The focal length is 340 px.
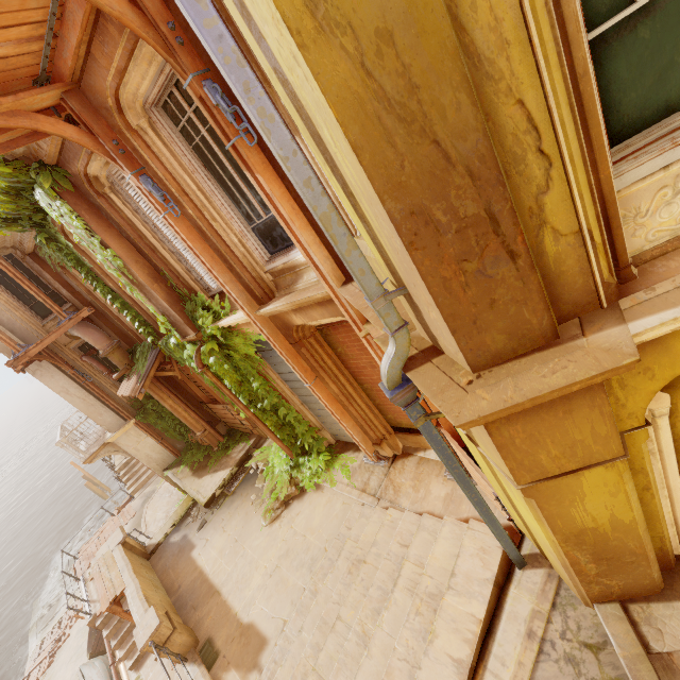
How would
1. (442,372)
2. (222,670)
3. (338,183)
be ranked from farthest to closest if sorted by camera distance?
(222,670) > (442,372) > (338,183)

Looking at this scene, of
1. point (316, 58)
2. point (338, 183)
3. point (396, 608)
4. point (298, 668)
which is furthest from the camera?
point (298, 668)

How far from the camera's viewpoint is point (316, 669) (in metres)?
4.89

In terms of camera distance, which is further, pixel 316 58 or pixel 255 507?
pixel 255 507

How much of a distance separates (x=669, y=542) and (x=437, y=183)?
375 centimetres

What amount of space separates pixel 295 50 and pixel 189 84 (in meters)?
2.97

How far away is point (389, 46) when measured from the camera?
1.26 metres

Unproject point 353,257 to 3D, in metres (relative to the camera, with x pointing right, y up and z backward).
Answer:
(0.08, 0.50, -2.07)

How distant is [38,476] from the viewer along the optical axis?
62.0 meters

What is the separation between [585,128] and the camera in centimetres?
157

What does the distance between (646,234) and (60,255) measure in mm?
12000

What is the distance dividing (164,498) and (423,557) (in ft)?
51.8

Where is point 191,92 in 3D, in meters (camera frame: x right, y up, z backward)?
(-1.54, 2.57, -3.54)

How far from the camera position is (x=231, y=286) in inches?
231

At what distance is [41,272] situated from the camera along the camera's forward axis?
33.8 ft

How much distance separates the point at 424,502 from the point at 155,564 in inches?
335

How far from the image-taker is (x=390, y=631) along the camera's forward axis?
14.4ft

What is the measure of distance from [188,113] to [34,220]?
588 centimetres

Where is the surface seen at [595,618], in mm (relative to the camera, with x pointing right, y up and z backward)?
(2434, -2656, -3238)

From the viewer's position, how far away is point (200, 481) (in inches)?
460

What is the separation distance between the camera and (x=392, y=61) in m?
1.28

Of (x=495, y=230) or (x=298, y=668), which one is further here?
(x=298, y=668)

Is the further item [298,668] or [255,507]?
[255,507]
